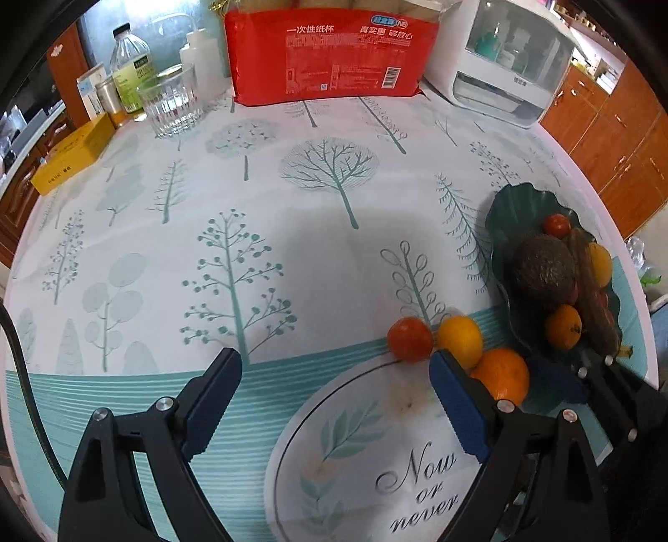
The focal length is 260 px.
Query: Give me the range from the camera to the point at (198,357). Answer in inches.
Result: 5.9 in.
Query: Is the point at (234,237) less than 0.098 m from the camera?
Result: Nope.
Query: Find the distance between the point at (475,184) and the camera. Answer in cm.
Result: 23.9 cm.
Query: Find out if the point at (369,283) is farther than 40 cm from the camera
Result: Nope.
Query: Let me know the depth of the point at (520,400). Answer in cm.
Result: 12.1 cm.
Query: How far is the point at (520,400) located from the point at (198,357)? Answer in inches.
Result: 8.5 in.
